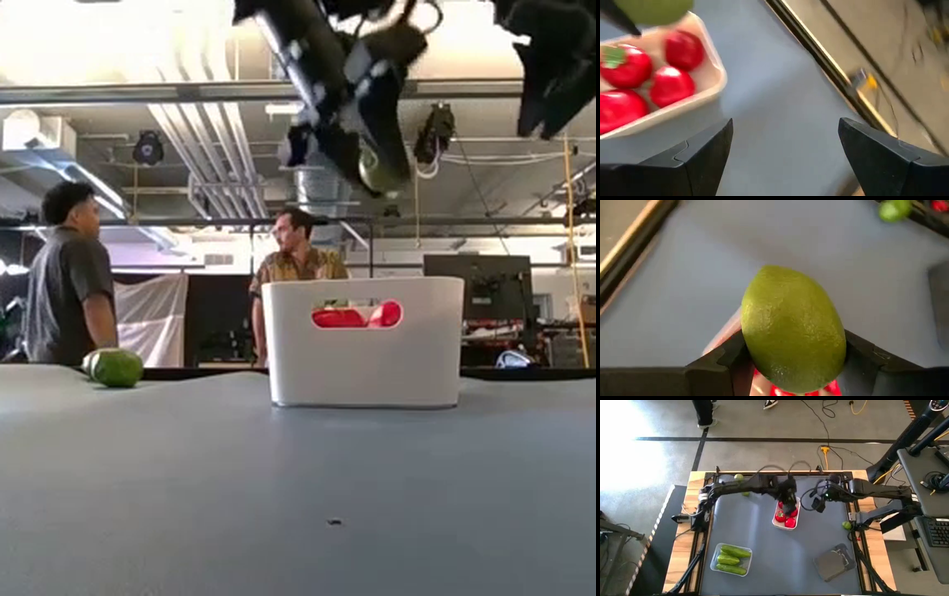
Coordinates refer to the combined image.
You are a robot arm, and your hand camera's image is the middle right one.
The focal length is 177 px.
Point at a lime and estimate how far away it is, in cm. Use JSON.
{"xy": [792, 328], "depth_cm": 6.9}
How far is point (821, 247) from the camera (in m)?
0.33
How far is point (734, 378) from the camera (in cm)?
6.3
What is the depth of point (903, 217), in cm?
34.4
